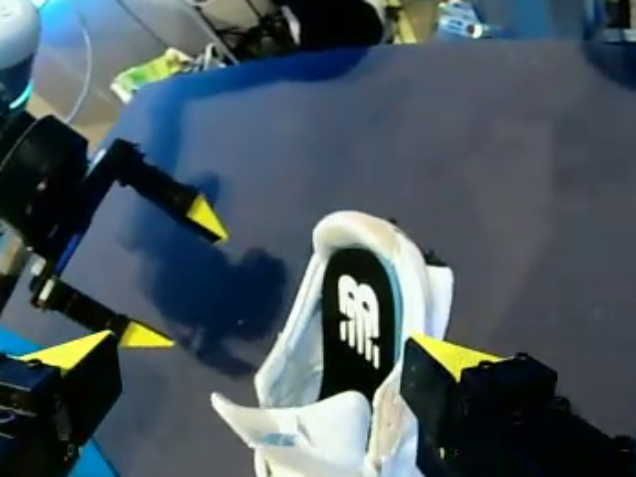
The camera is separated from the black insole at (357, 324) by 9.8 inches.
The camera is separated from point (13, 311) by 27.2 inches.
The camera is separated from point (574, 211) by 10.6 inches.
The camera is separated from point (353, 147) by 16.6 inches.
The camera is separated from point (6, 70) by 9.2 inches.
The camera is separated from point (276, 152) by 18.9 inches.
